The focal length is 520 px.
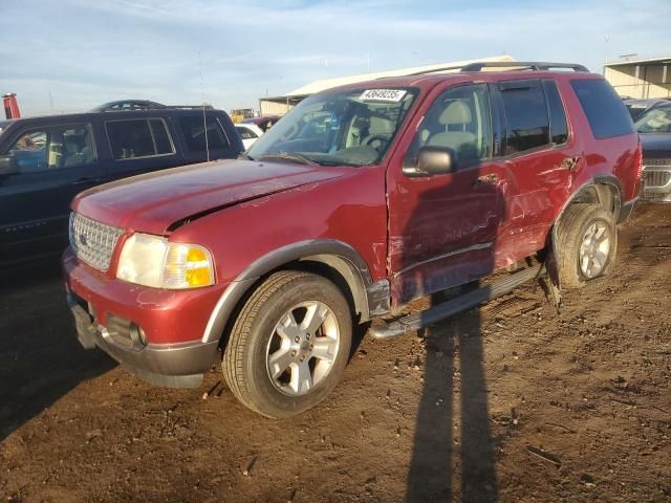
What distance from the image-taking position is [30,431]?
3.00 metres

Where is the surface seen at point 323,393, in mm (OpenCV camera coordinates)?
(-72, 850, 3121)

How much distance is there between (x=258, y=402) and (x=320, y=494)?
1.99 ft

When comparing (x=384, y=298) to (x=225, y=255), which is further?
(x=384, y=298)

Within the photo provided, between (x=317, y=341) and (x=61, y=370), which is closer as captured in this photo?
(x=317, y=341)

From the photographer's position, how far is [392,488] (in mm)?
2434

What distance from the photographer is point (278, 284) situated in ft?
9.29

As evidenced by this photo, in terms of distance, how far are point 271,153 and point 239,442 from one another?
2.10 meters

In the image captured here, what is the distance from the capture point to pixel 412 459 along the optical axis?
262 cm

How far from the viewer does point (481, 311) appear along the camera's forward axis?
4371 mm

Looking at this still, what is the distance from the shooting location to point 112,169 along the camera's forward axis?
5.91m

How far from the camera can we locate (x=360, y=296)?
10.6ft

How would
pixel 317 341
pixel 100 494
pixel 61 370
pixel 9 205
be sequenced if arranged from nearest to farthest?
pixel 100 494 → pixel 317 341 → pixel 61 370 → pixel 9 205

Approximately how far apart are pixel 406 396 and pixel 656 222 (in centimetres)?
581

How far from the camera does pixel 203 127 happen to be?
6.69m

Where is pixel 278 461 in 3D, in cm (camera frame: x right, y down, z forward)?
(-29, 108, 267)

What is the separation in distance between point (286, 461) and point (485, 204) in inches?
89.3

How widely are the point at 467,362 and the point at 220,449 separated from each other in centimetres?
172

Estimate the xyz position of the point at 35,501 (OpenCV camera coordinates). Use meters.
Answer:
(-1.42, 1.18, 2.46)

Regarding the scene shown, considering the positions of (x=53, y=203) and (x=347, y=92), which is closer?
(x=347, y=92)

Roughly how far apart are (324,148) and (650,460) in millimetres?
2654

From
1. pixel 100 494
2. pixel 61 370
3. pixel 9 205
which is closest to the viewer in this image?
pixel 100 494

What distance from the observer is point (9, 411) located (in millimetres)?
3207
